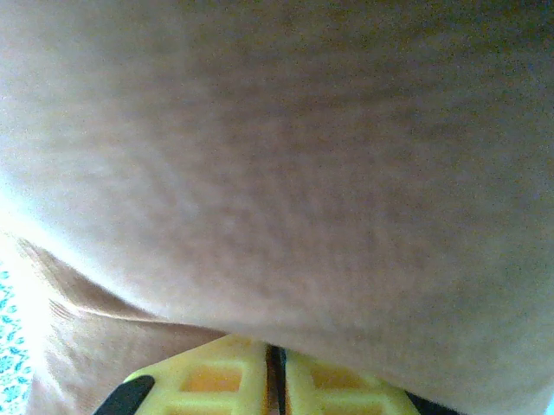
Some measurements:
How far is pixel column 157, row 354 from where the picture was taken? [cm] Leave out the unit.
10
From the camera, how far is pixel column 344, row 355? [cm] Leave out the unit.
7
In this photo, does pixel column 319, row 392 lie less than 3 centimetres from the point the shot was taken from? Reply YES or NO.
NO
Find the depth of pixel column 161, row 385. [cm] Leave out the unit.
6
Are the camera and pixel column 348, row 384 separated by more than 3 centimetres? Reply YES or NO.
YES
